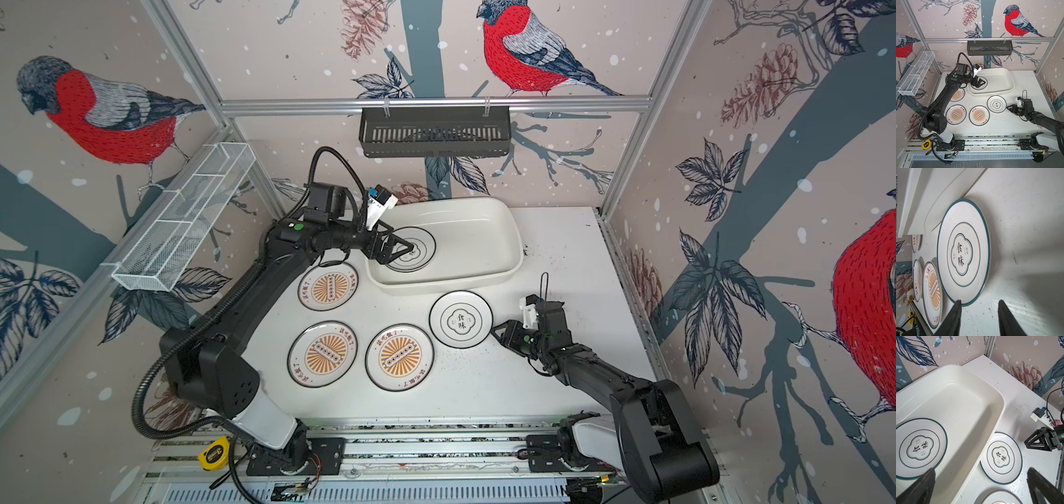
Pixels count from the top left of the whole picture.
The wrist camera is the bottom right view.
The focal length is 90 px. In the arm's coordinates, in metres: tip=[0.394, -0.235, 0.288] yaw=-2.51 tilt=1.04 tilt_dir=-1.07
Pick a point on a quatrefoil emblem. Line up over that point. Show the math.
Quatrefoil emblem: pixel (915, 449)
Spot straight below the gripper: (965, 478)
Gap right in the image ≈ -0.162 m
Gap up in the image ≈ 0.076 m
Image right, in the arm's axes = (cos(yaw), sin(yaw)) = (cos(-2.51), sin(-2.51)) = (-0.807, -0.590)
Image up, in the arm's axes = (-sin(yaw), cos(yaw)) = (0.590, -0.807)
Move = gap right × image right + gap up × image up = -0.162 × (-0.807, -0.590) + 0.076 × (0.590, -0.807) = (0.176, 0.034) m
Goal = tip + move = (0.394, -0.235) + (0.176, 0.034) = (0.570, -0.201) m
Distance to move = √(0.176² + 0.034²) = 0.179 m
Lined up to begin with (within 0.02 m)? 0.179 ≥ 0.02, so no
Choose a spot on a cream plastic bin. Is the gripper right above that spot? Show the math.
Cream plastic bin: pixel (963, 405)
Spot straight below the gripper: (965, 478)
Gap right in the image ≈ -0.023 m
Gap up in the image ≈ 0.277 m
Image right, in the arm's axes = (cos(yaw), sin(yaw)) = (cos(-2.51), sin(-2.51)) = (-0.807, -0.590)
Image up, in the arm's axes = (-sin(yaw), cos(yaw)) = (0.590, -0.807)
Move = gap right × image right + gap up × image up = -0.023 × (-0.807, -0.590) + 0.277 × (0.590, -0.807) = (0.182, -0.210) m
Goal = tip + move = (0.394, -0.235) + (0.182, -0.210) = (0.576, -0.445) m
Distance to move = √(0.182² + (-0.210)²) = 0.278 m
Lined up (within 0.02 m)? 0.278 ≥ 0.02, so no
